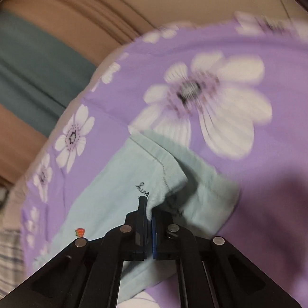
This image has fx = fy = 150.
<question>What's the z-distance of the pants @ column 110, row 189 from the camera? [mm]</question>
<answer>The pants @ column 110, row 189 sits about 145 millimetres away.</answer>
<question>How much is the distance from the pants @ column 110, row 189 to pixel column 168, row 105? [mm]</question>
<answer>approx 146 millimetres</answer>
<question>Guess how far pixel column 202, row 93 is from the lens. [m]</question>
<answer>It's roughly 0.17 metres from the lens.</answer>
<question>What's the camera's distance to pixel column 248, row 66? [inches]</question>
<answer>Roughly 5 inches from the viewpoint.</answer>
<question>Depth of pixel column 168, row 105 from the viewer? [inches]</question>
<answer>Looks like 8 inches.</answer>
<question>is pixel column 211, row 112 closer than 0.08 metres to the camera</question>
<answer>No</answer>
